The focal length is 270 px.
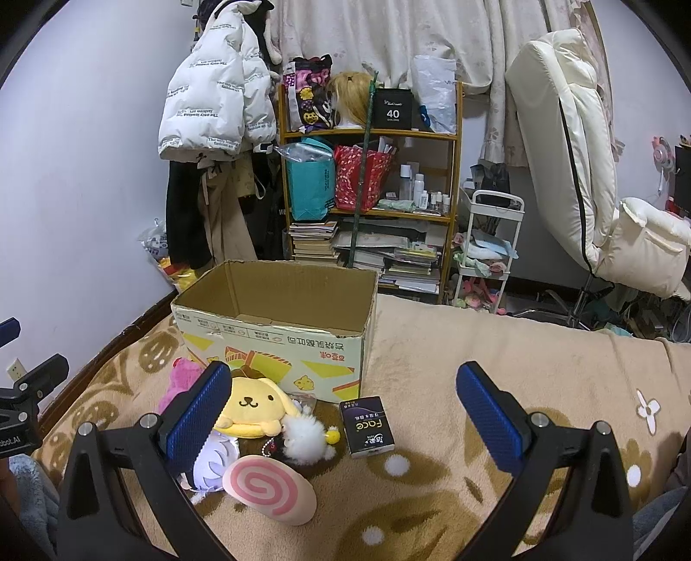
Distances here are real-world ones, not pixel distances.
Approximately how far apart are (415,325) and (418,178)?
2.579 ft

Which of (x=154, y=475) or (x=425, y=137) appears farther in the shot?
(x=425, y=137)

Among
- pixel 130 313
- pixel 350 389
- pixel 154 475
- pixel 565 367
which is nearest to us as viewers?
pixel 154 475

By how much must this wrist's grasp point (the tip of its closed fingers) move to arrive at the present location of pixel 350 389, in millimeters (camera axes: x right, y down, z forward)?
(6, 79, 155)

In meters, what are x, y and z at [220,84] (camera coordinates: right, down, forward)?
(-0.392, -0.643, 0.597)

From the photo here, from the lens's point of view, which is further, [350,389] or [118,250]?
[118,250]

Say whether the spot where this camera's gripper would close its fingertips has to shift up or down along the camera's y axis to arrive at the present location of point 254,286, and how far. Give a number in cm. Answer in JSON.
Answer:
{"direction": "up", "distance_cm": 3.5}

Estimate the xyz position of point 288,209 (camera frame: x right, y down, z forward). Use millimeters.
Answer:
(-234, -320, 1072)

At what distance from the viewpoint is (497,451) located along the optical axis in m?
0.06

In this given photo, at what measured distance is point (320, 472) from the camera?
22.5 cm

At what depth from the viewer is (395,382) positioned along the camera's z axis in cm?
32.8

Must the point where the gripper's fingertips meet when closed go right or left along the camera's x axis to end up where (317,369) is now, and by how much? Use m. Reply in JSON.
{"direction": "left", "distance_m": 0.030}

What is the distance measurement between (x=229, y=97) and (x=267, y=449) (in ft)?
3.00

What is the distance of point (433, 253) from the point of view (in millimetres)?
1064

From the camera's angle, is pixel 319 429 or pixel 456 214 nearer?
pixel 319 429

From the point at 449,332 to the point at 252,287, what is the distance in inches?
13.05

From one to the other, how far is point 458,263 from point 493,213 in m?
0.23

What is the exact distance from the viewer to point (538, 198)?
789 millimetres

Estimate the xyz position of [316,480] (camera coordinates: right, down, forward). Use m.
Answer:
(-0.028, 0.197, 0.217)

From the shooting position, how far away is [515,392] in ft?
0.96

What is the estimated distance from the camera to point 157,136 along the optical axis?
863mm

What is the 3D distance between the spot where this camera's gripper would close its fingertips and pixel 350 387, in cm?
17.2

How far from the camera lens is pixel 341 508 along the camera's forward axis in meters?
0.19

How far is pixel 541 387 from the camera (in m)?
0.29

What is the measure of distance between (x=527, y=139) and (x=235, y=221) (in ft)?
4.10

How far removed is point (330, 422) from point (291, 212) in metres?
0.96

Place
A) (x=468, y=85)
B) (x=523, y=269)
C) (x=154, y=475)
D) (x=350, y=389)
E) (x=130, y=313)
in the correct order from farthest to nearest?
(x=523, y=269)
(x=130, y=313)
(x=468, y=85)
(x=350, y=389)
(x=154, y=475)
